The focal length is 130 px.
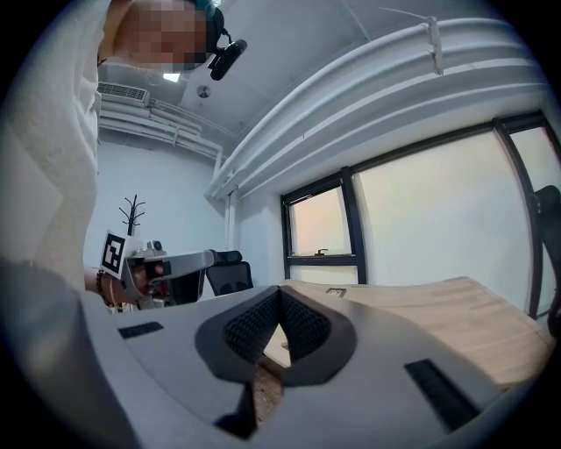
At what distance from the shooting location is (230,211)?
1.979 m

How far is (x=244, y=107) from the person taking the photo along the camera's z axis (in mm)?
1875

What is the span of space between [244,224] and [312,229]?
1.087 meters

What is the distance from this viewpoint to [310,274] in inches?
55.30

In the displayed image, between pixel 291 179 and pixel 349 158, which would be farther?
pixel 291 179

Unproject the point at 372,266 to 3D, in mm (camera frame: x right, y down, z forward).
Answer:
(846, 451, 979)

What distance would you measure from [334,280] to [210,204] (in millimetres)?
2249

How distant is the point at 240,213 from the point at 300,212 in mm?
1055

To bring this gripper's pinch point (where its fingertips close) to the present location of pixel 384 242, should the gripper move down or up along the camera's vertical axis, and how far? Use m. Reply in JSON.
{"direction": "down", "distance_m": 0.180}

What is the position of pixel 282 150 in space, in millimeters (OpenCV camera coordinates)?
(64, -709, 1352)

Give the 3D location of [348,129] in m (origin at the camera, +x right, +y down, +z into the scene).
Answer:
(0.631, -0.758, 0.956)

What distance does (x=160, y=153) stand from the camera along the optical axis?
175.8 cm

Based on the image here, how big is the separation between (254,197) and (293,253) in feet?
3.171

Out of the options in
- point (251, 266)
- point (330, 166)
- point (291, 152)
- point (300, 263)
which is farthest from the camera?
point (251, 266)

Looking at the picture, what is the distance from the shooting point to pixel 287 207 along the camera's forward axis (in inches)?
70.48

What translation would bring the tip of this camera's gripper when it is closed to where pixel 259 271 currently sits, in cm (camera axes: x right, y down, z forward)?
(-21.9, 65.7, 147.9)

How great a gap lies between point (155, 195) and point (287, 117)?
7.103ft

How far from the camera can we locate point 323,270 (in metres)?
1.304

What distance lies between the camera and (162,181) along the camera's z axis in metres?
1.731

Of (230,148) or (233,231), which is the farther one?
(230,148)

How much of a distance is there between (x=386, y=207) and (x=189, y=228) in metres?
2.570

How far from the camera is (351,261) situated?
1065 mm

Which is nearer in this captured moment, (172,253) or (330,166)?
(330,166)

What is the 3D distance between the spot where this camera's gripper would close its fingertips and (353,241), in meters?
1.185

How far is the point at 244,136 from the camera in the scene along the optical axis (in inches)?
89.65

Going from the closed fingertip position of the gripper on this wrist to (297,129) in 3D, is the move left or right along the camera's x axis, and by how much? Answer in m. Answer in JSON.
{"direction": "right", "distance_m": 0.182}

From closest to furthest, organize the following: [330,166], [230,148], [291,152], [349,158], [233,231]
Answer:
[349,158] < [330,166] < [291,152] < [233,231] < [230,148]
